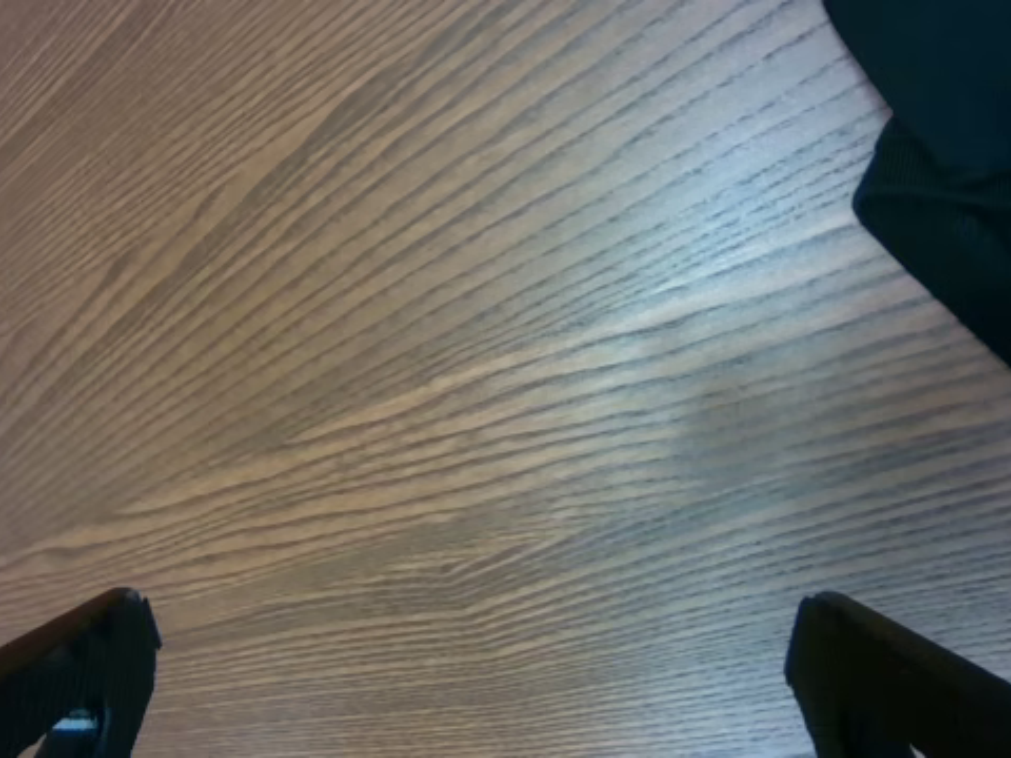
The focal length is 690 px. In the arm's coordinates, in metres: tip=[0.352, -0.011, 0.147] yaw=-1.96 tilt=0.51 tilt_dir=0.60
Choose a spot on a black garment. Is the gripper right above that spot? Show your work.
Black garment: at (986, 201)
Spot straight below the gripper: (666, 414)
Error right in the picture: about 0.081 m
Error up in the picture: about 0.068 m
Picture right, in the arm's axes = (cos(yaw), sin(yaw)) = (cos(-1.96), sin(-1.96)) = (-0.379, -0.925)
Picture up, in the arm's axes = (-sin(yaw), cos(yaw)) = (0.925, -0.379)
Move = error right * picture right + error up * picture up = 0.081 * (-0.379, -0.925) + 0.068 * (0.925, -0.379) = (0.032, -0.101) m
New position = tip + move = (0.352, -0.011) + (0.032, -0.101) = (0.384, -0.112) m
Length of the move = sqrt(0.032^2 + (-0.101)^2) = 0.106 m
Lined up (within 0.02 m)? 0.106 >= 0.02, so no
